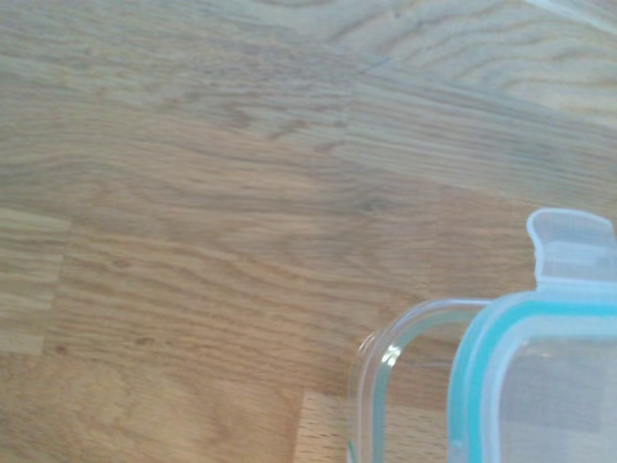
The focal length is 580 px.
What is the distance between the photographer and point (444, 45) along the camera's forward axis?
0.271m

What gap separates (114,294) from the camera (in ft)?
0.714

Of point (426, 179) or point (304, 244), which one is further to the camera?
point (426, 179)

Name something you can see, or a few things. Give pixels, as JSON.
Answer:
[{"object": "lid", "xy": [540, 376]}]

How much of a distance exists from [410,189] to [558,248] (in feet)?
0.262

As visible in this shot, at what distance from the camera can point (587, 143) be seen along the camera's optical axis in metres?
0.291

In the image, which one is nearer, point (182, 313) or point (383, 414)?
point (182, 313)

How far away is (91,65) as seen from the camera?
0.732ft

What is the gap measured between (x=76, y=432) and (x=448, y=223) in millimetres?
174

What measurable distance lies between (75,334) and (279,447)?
0.089 meters

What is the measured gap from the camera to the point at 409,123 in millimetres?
262

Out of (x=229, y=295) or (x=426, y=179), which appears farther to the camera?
(x=426, y=179)

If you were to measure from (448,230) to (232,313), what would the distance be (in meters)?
0.105

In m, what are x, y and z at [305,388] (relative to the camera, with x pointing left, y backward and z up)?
(0.005, -0.236, -0.062)

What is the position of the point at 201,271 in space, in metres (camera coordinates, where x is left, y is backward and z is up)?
(0.045, -0.228, -0.014)

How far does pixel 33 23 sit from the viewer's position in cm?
21.8

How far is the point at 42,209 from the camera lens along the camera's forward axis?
213mm

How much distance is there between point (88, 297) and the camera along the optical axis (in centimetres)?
21.5
